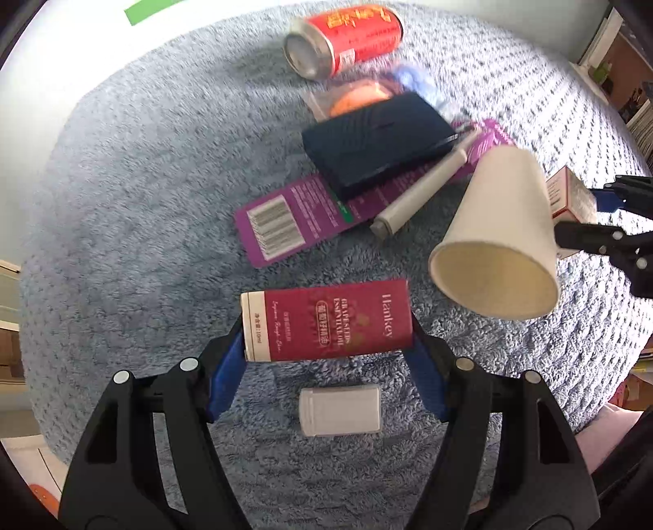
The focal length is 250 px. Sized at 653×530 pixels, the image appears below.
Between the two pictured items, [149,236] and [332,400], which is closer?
[332,400]

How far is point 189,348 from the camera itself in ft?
0.441

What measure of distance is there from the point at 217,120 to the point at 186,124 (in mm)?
34

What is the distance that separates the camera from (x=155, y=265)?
147 millimetres

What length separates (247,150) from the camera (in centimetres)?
16.9

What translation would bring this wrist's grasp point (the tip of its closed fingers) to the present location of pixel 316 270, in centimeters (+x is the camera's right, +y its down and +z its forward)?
(-0.7, -2.6, 1.6)

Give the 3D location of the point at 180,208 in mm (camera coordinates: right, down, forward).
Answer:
(-107, -33, 158)

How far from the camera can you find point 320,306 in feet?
0.322

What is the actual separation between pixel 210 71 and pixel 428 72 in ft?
0.773

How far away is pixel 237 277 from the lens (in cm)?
14.6

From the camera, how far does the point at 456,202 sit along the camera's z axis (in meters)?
0.157

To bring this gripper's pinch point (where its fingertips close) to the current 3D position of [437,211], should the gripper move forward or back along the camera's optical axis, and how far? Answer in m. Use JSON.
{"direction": "forward", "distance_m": 0.025}

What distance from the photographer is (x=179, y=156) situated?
0.170 meters

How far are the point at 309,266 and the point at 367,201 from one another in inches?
2.05

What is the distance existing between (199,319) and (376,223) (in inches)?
4.84

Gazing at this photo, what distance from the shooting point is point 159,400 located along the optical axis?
5.8 centimetres

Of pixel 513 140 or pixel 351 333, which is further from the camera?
pixel 513 140

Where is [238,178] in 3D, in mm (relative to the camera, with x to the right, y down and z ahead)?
(-63, -53, 163)

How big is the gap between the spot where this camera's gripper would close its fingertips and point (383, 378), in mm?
49

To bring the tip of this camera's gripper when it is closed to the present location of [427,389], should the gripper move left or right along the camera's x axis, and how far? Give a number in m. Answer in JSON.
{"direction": "right", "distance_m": 0.036}

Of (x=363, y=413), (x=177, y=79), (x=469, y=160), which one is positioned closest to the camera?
(x=363, y=413)

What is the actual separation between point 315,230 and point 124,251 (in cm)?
15.4

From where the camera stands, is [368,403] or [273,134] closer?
[368,403]

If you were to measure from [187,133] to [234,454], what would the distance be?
25.1 centimetres

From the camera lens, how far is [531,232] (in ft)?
0.273

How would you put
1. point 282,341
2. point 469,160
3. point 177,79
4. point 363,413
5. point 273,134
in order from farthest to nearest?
point 177,79
point 273,134
point 469,160
point 363,413
point 282,341

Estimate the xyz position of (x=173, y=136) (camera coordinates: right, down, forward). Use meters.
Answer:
(-0.139, -0.106, 0.176)
